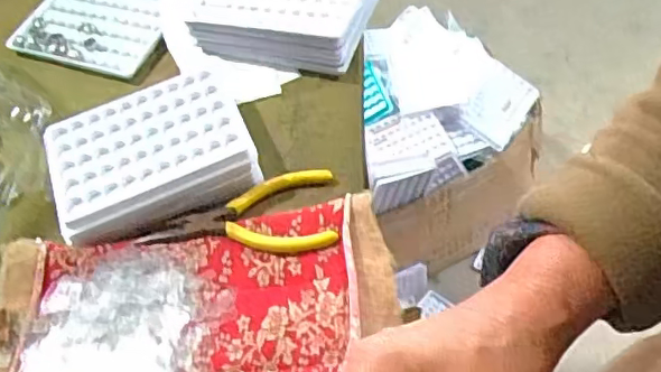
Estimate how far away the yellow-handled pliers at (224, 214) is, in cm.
40.2
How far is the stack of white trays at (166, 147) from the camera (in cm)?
42.7
